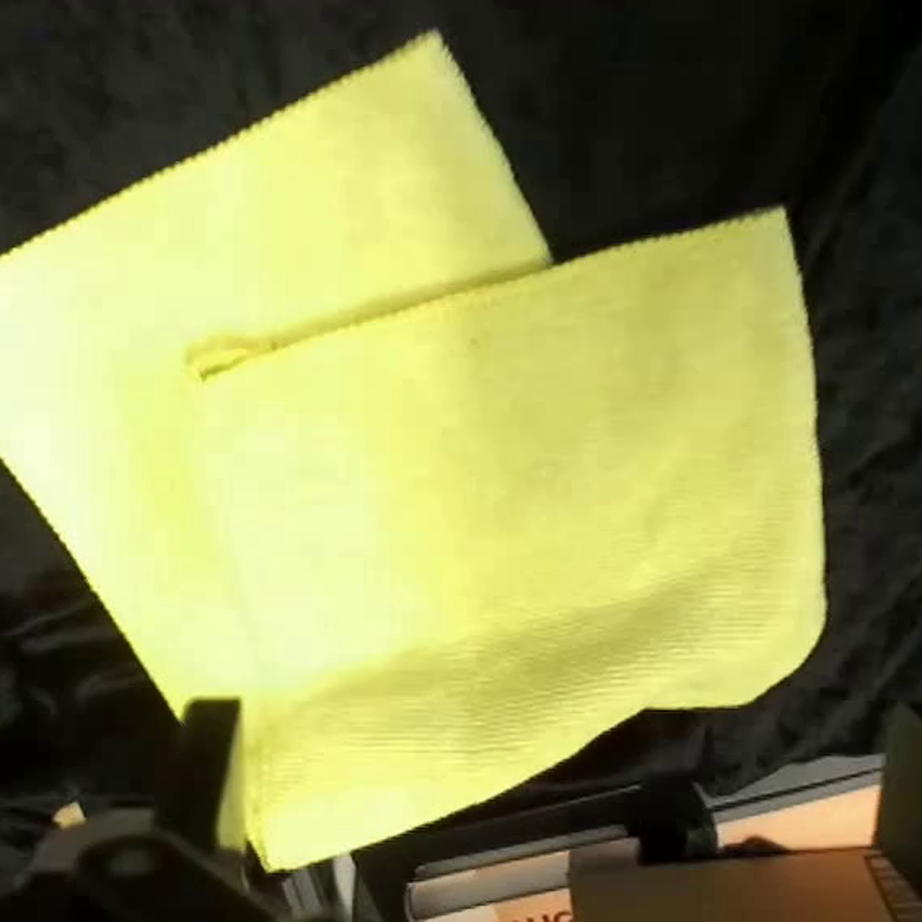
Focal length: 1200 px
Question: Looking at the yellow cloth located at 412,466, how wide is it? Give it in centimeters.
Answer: 20.3 cm.

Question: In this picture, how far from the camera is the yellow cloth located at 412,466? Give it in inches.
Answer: 12.4 in.

